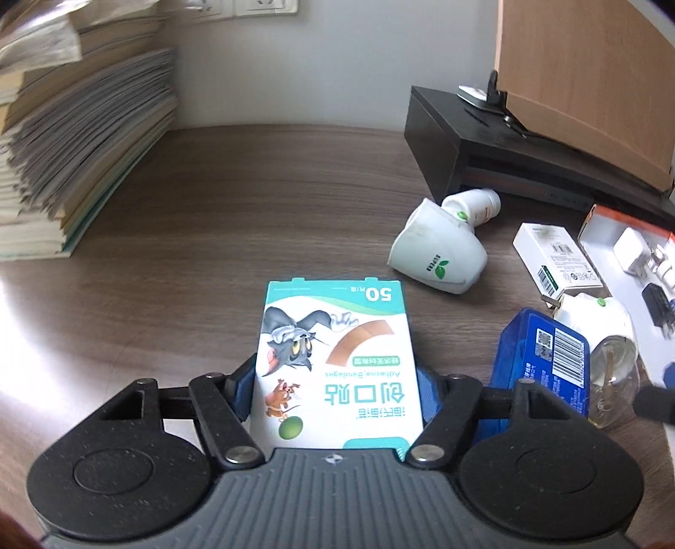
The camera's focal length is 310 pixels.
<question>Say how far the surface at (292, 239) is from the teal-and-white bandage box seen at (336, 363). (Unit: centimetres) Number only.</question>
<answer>13.4</answer>
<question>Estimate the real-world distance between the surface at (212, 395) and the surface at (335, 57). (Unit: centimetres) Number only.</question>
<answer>42.9</answer>
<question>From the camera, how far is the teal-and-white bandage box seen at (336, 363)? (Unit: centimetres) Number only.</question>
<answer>12.7</answer>
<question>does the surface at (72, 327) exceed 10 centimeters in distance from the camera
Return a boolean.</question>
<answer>true</answer>
